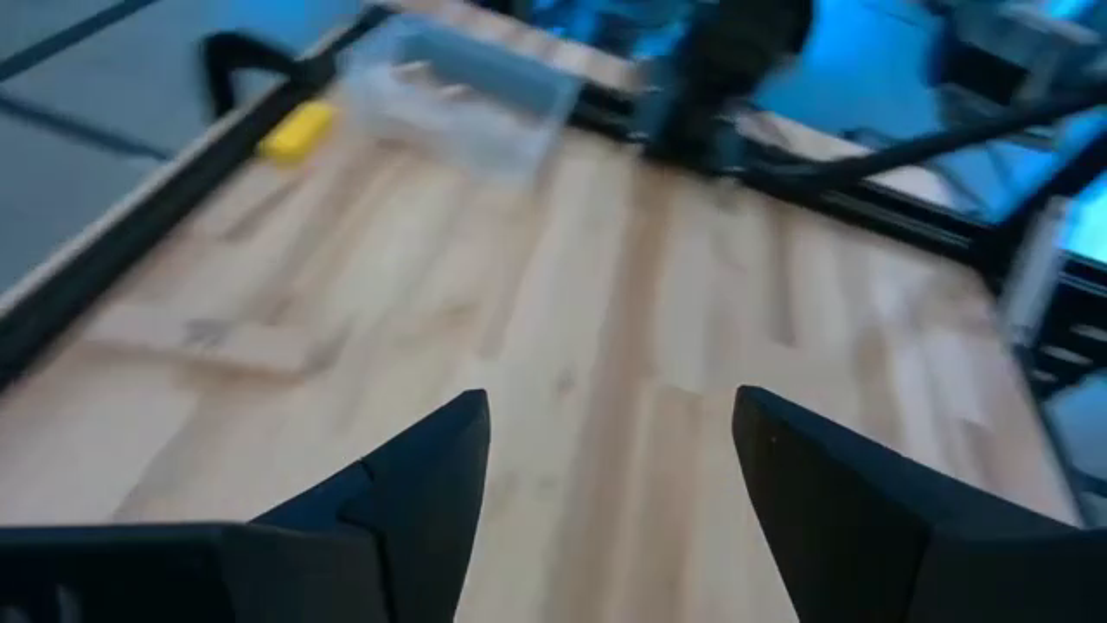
the yellow block width across: 3.6 centimetres
